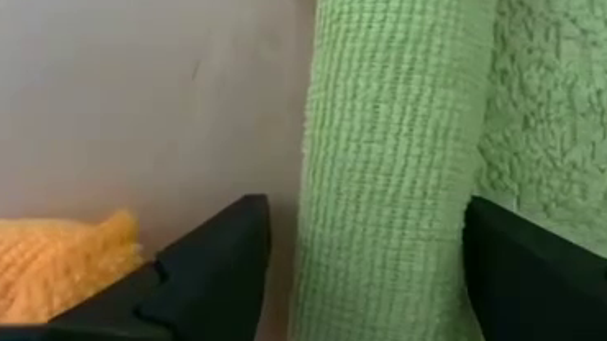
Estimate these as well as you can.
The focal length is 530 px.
(1) what's the side-to-side gap from the fingers to the cloth at x=575, y=54
Solution: Right 1.8 inches.
(2) quick check: the orange towel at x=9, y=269 left or right of the tool tip
Solution: Left.
(3) Measured only along the gripper's pointing direction, how far away from the fingertips is the cloth at x=575, y=54?
Solution: 0.5 inches.
